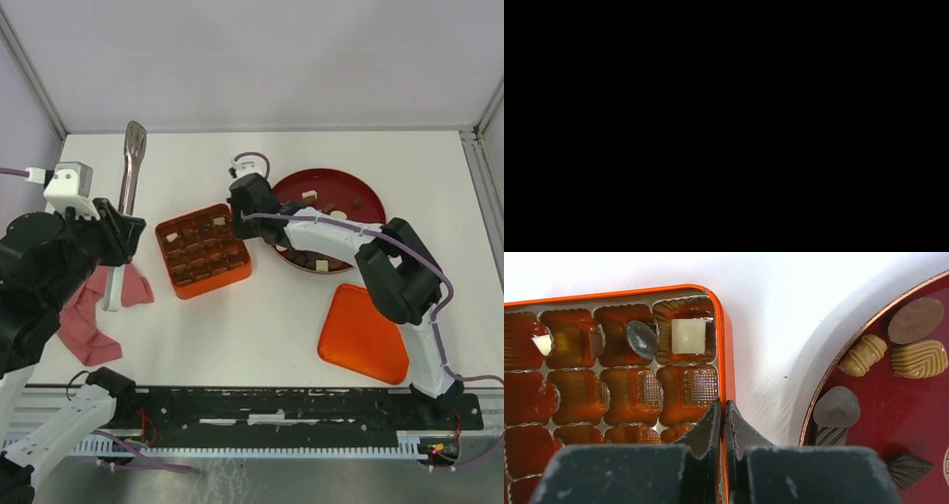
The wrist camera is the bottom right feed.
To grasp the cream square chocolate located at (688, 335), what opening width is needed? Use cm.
approx. 2.5 centimetres
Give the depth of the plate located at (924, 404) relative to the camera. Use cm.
approx. 17.4 centimetres
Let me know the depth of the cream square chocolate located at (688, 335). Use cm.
approx. 16.4 centimetres
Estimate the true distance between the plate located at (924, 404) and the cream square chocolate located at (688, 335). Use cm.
approx. 18.9 centimetres
